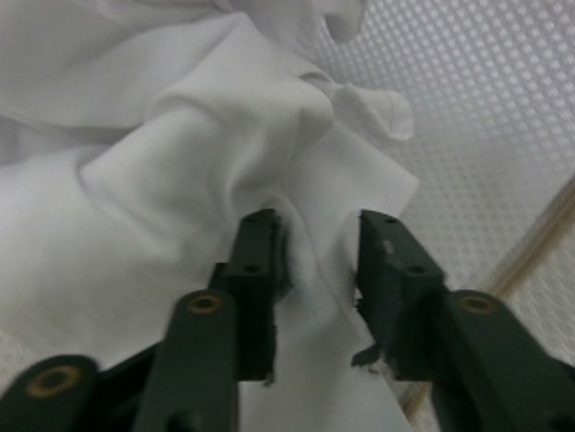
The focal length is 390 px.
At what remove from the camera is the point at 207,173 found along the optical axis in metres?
0.13

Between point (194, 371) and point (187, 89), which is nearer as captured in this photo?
point (194, 371)

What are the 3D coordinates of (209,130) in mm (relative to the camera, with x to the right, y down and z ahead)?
(-25, -27, 125)

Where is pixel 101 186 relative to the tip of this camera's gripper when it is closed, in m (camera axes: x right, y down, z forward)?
(-0.065, -0.017, 0.004)

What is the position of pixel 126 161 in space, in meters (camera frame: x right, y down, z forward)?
(-0.049, -0.017, 0.118)

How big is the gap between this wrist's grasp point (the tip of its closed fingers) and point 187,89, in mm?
60

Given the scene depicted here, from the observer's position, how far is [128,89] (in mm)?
131

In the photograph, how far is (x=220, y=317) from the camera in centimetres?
6.8

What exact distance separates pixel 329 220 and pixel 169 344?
0.300ft

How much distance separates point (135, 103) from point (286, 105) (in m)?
0.05

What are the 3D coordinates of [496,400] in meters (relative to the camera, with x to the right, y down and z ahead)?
(0.027, 0.024, 0.050)

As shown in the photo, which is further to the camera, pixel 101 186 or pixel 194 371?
pixel 101 186

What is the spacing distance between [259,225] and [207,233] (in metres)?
0.03

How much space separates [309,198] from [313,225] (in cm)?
1.4

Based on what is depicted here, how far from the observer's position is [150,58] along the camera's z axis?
13.1 cm

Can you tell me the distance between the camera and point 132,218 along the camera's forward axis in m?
0.12

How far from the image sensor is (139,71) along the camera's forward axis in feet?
0.43

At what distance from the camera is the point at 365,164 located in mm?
161

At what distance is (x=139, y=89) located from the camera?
131mm

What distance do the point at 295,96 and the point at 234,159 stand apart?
3.0 cm

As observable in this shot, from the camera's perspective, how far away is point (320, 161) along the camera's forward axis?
0.527 ft
